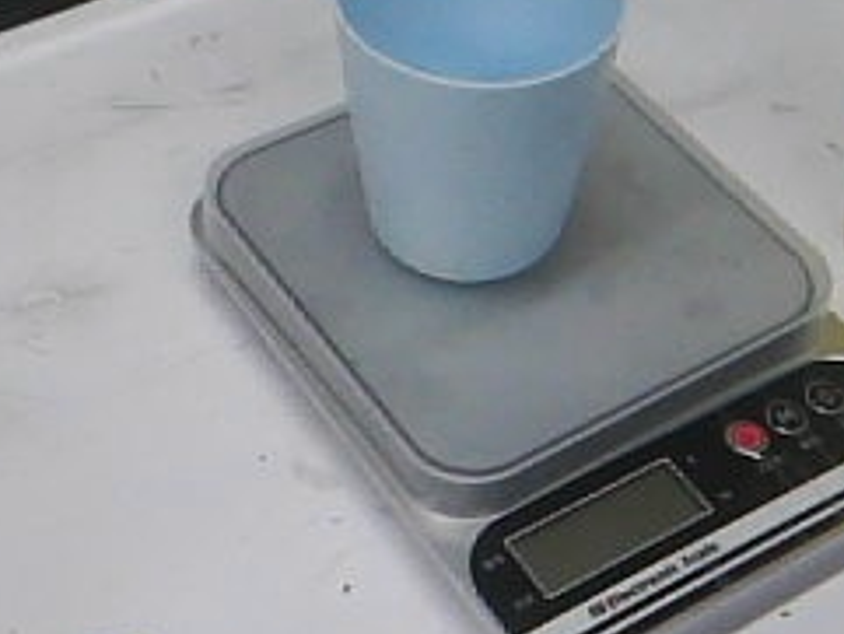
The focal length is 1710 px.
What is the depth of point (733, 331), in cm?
47.6
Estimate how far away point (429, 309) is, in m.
0.47
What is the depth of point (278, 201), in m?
0.50
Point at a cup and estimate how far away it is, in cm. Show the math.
Location: (474, 5)
Opposite edges: (348, 92), (600, 92)
Span in the image = 600 - 348 = 252 px
True span ≈ 6.3 cm
Distance = focal length · true span / span in the image = 1710 · 6.3 / 252 = 42.8 cm
